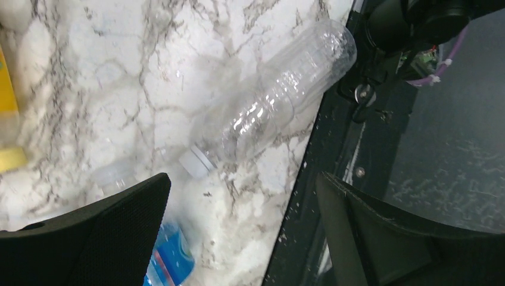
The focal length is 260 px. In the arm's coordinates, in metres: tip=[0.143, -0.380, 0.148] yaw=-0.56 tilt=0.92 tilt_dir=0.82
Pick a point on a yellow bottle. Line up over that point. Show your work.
Yellow bottle: at (13, 158)
Where the gripper would land: (216, 166)
Offset right in the image: about -0.170 m
Offset up in the image: about 0.011 m
Image right, in the arm's axes = (cos(yaw), sin(yaw)) = (cos(-0.56), sin(-0.56)) = (0.847, -0.531)
Image up, in the arm's axes = (-sin(yaw), cos(yaw)) = (0.531, 0.847)
Move = offset right * image right + offset up * image up = -0.170 * (0.847, -0.531) + 0.011 * (0.531, 0.847) = (-0.138, 0.100) m
Target = tip + move = (0.143, -0.380) + (-0.138, 0.100) = (0.005, -0.280) m
Length of the move = sqrt((-0.138)^2 + 0.100^2) = 0.170 m
Lined up already (within 0.02 m)? 0.170 >= 0.02, so no
